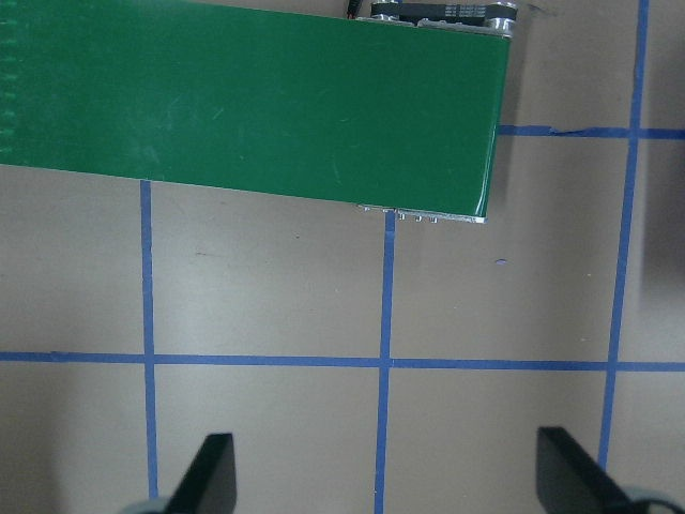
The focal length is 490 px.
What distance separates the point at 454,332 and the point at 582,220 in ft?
0.570

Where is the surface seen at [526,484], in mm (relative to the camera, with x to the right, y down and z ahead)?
(194, 253, 541)

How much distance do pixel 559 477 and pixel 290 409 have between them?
42.8 centimetres

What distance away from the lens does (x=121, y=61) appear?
41.3 cm

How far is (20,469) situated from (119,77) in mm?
432

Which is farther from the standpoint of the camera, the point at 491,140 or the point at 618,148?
the point at 618,148

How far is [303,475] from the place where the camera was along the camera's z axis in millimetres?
537

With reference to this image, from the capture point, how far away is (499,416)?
531 millimetres

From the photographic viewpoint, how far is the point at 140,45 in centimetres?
41.2

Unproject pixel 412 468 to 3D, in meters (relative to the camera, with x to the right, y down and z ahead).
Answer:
(0.069, 0.234, 0.538)

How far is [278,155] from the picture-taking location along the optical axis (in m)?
0.422

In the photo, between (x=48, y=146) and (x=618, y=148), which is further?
(x=618, y=148)

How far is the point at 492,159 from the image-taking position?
16.77 inches

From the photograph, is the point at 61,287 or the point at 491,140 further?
the point at 61,287

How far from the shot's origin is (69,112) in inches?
16.37

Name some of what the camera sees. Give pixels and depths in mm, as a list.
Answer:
- belt (246, 96): 417 mm

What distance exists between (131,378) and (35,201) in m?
0.204

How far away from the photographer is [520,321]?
0.517 meters
